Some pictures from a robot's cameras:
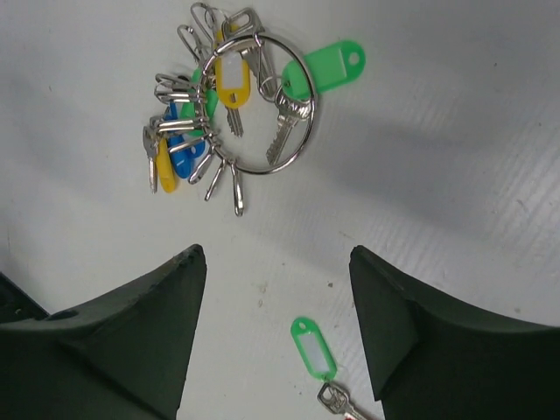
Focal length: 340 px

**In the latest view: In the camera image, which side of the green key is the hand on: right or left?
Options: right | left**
right

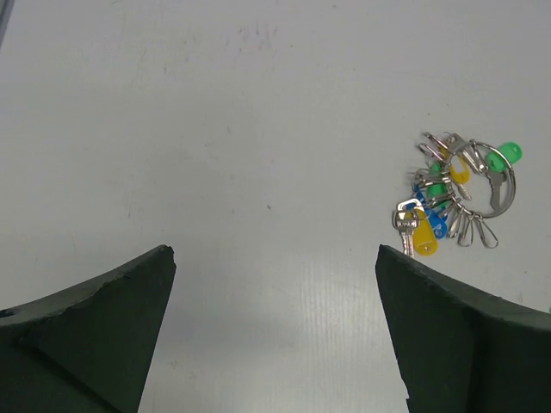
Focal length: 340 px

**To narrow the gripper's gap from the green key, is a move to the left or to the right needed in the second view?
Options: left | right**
right

